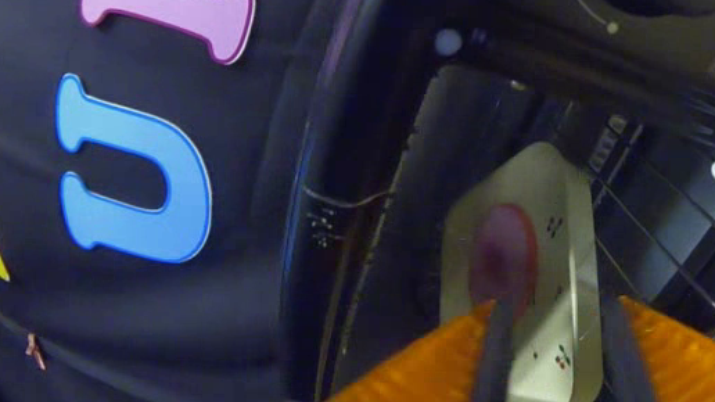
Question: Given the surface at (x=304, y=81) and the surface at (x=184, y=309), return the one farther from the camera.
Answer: The surface at (x=184, y=309).

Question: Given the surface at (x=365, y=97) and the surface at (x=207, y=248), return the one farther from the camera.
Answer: The surface at (x=207, y=248).

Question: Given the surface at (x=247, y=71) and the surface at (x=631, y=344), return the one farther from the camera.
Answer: The surface at (x=247, y=71).

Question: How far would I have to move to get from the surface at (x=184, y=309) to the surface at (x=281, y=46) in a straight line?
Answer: 56.5 cm.

